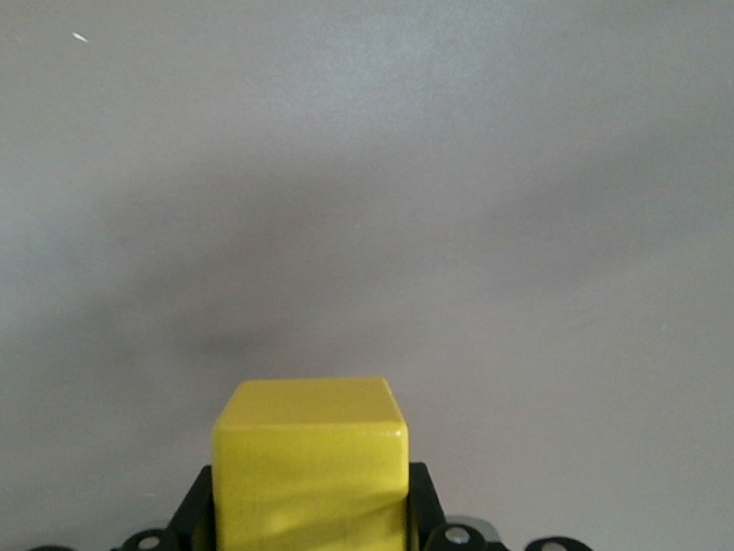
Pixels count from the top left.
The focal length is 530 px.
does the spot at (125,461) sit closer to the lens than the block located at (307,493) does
No
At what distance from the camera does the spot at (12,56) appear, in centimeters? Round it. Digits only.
26
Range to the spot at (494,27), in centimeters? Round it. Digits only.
28
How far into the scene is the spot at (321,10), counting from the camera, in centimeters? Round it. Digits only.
27
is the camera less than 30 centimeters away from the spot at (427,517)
Yes
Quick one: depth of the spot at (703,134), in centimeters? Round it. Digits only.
31
